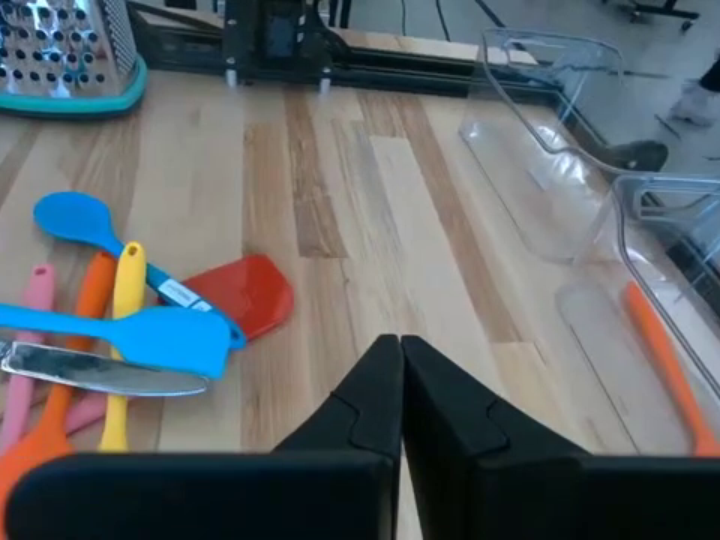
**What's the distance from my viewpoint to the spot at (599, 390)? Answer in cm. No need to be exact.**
Maybe 34 centimetres.

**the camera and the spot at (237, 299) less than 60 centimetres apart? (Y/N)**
Y.

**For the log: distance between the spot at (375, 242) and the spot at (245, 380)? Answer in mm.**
I'd say 164 millimetres.

